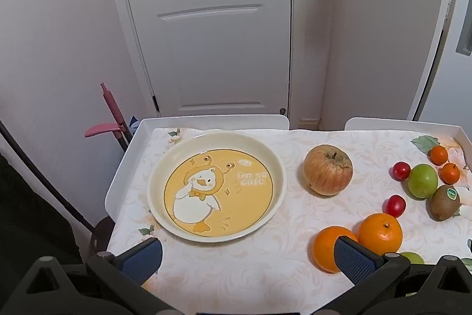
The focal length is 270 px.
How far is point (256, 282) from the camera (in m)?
0.309
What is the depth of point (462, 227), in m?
0.322
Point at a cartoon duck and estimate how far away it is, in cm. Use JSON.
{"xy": [194, 203], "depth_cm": 38.2}
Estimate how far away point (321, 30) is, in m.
1.096
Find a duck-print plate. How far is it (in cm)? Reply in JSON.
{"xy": [218, 185], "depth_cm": 40.2}
